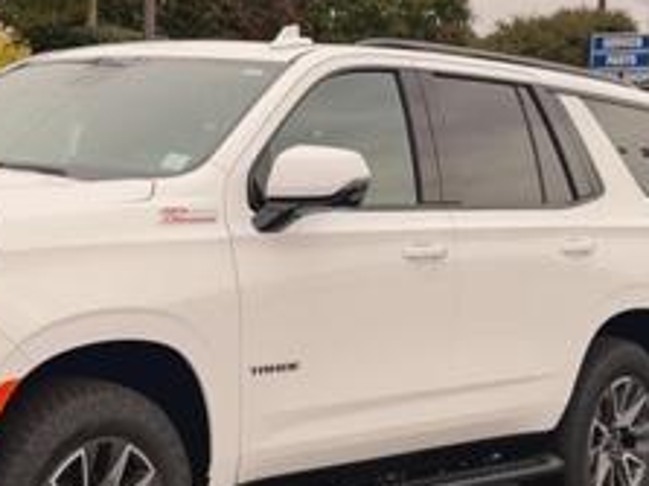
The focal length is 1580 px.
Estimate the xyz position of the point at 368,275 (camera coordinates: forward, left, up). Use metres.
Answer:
(5.27, -0.14, -0.11)

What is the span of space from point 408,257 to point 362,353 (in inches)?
15.8

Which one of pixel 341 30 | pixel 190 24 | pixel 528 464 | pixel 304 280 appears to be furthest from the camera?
pixel 341 30

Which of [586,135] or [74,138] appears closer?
[74,138]

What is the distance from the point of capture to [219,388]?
15.5 feet

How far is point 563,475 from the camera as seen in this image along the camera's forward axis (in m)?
6.38

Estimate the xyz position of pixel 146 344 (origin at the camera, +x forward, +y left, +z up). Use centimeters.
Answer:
(458, 52, -30)

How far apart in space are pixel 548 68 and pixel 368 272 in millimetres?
1850

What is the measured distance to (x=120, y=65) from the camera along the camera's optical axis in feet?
18.6

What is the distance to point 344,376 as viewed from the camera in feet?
17.0

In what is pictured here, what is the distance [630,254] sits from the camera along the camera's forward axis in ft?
21.9

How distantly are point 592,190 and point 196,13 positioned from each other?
4389cm

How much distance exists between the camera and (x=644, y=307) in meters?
6.77

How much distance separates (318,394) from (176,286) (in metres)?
0.76

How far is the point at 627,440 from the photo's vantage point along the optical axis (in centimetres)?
678

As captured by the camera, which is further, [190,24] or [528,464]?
[190,24]

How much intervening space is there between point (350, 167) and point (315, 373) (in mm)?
702

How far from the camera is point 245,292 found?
480 centimetres

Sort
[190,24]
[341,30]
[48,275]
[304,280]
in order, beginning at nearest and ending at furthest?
[48,275]
[304,280]
[190,24]
[341,30]

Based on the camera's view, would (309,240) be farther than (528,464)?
No

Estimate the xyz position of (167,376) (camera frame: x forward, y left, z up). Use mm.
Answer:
(4743, 473, -404)

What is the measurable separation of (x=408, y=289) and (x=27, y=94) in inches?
61.1

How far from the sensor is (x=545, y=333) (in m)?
6.18
